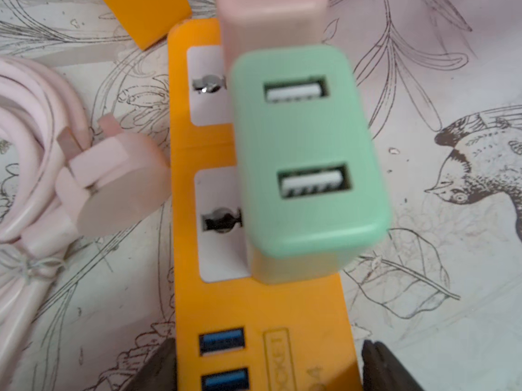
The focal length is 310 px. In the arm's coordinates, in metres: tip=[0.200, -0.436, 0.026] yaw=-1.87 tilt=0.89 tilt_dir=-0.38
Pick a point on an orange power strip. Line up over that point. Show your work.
Orange power strip: pixel (307, 308)
Going straight down, the gripper lands at: (276, 357)
Error right in the image ~ 0.006 m
Error up in the image ~ 0.012 m
Image right, in the arm's axes = (cos(yaw), sin(yaw)) = (cos(-1.87), sin(-1.87)) = (-0.295, -0.956)
Image up, in the arm's axes = (-sin(yaw), cos(yaw)) = (0.956, -0.295)
Move = error right * image right + error up * image up = 0.006 * (-0.295, -0.956) + 0.012 * (0.956, -0.295) = (0.010, -0.009) m
Goal = tip + move = (0.200, -0.436) + (0.010, -0.009) = (0.210, -0.445) m
Length of the move = sqrt(0.010**2 + (-0.009)**2) = 0.013 m
Lined up already (within 0.02 m)? 0.013 < 0.02, so yes
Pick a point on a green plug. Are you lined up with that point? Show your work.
Green plug: pixel (307, 152)
Going straight down, the gripper lands at: (276, 357)
Error right in the image ~ 0.001 m
Error up in the image ~ 0.035 m
Image right, in the arm's axes = (cos(yaw), sin(yaw)) = (cos(-1.87), sin(-1.87)) = (-0.295, -0.956)
Image up, in the arm's axes = (-sin(yaw), cos(yaw)) = (0.956, -0.295)
Move = error right * image right + error up * image up = 0.001 * (-0.295, -0.956) + 0.035 * (0.956, -0.295) = (0.033, -0.011) m
Goal = tip + move = (0.200, -0.436) + (0.033, -0.011) = (0.233, -0.447) m
Length of the move = sqrt(0.033**2 + (-0.011)**2) = 0.035 m
Lined up (within 0.02 m)? 0.035 >= 0.02, so no
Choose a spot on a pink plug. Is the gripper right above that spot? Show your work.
Pink plug: pixel (268, 2)
Going straight down, the gripper lands at: (276, 357)
Error right in the image ~ -0.007 m
Error up in the image ~ 0.062 m
Image right, in the arm's axes = (cos(yaw), sin(yaw)) = (cos(-1.87), sin(-1.87)) = (-0.295, -0.956)
Image up, in the arm's axes = (-sin(yaw), cos(yaw)) = (0.956, -0.295)
Move = error right * image right + error up * image up = -0.007 * (-0.295, -0.956) + 0.062 * (0.956, -0.295) = (0.061, -0.012) m
Goal = tip + move = (0.200, -0.436) + (0.061, -0.012) = (0.261, -0.448) m
Length of the move = sqrt(0.061**2 + (-0.012)**2) = 0.062 m
Lined up (within 0.02 m)? 0.062 >= 0.02, so no
